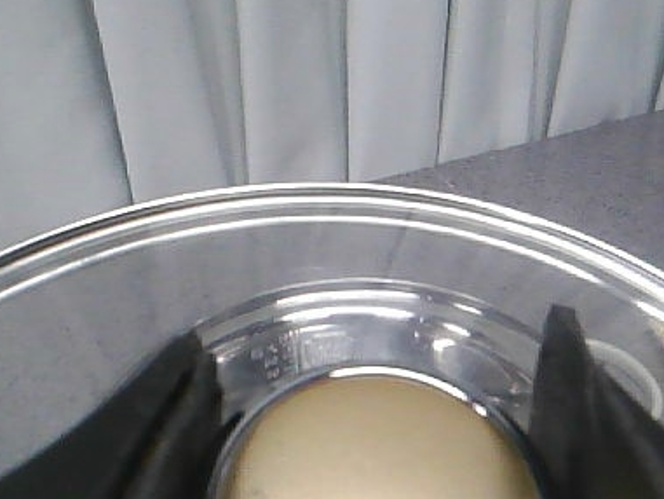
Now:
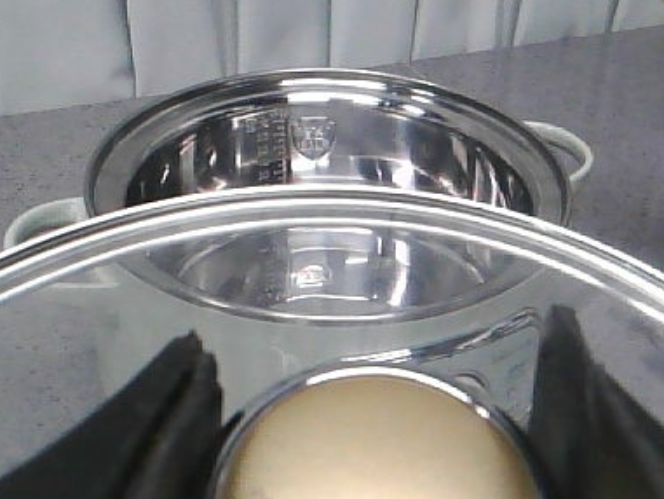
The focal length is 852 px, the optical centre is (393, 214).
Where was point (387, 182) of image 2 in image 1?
hidden
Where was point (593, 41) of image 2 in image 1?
[635, 123]
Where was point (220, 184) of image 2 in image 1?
hidden
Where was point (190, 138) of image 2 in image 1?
hidden
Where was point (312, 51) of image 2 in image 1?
[330, 165]
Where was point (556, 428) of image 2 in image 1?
on the gripper
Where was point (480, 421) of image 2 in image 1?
moved
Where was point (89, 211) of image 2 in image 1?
out of view
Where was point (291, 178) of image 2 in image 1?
hidden
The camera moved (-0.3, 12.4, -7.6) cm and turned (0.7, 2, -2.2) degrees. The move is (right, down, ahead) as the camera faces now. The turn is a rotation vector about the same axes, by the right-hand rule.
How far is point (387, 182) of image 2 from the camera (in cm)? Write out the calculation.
In image 1: hidden, so can't triangulate
Depth by eye ≈ 52.6 cm
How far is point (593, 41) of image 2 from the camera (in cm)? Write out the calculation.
In image 1: (635, 123)
Lens distortion: small
Without the rotation = (635, 123) rotated by (-0.7, -2, 2.2) degrees = (606, 143)
Disparity in y = 143 − 41 = 102 px
Pixels from centre = 143 − 214 = -71 px
Depth = (focal length × move down − pixels from centre × move ahead) ÷ disparity = (852 × 12.4 − (-71) × (-7.6)) ÷ 102 = (10564.8 − 539.6) ÷ 102 = 10025.2 ÷ 102 = 98.3 cm
